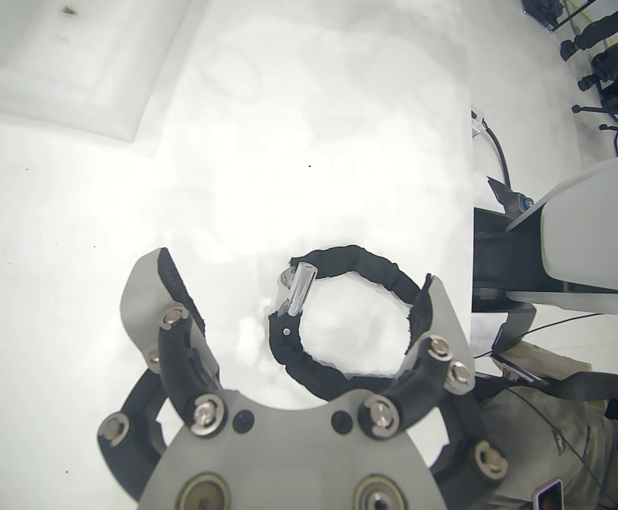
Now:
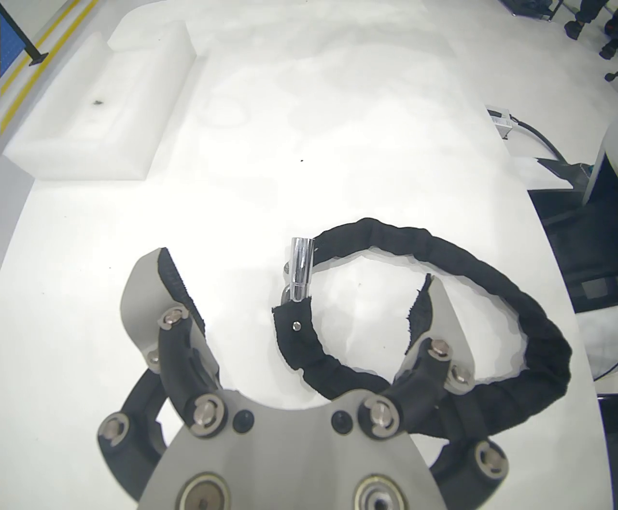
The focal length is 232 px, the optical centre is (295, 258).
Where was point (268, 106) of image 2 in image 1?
[284, 84]
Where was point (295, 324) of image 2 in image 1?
[285, 330]
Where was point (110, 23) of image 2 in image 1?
out of view
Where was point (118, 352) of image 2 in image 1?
[112, 335]
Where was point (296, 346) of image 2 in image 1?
[284, 348]
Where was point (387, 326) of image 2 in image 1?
[350, 333]
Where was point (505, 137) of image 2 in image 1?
[471, 140]
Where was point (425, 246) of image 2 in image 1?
[393, 278]
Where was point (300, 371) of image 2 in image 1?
[281, 361]
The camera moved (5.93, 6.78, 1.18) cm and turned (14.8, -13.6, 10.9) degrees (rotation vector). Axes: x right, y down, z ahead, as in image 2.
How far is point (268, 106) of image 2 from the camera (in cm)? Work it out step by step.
In image 1: (284, 84)
Lens distortion: small
With the camera's turn undone = (284, 84) rotated by (-14.8, 13.6, -10.9) degrees = (314, 163)
Shift in y = 163 - 106 = 57 px
Pixels from centre = 163 - 258 = -95 px
Depth = (focal length × move down - pixels from centre × move ahead) / shift = (232 × 6.78 - (-95) × 1.18) / 57 = (1572.96 - (-112.1)) / 57 = 1685.06 / 57 = 29.6 cm
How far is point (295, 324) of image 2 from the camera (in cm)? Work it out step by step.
In image 1: (285, 330)
Lens distortion: small
With the camera's turn undone = (285, 330) rotated by (-14.8, 13.6, -10.9) degrees = (366, 401)
Shift in y = 401 - 324 = 77 px
Pixels from centre = 401 - 258 = 143 px
Depth = (focal length × move down - pixels from centre × move ahead) / shift = (232 × 6.78 - 143 × 1.18) / 77 = (1572.96 - 168.74) / 77 = 1404.22 / 77 = 18.2 cm
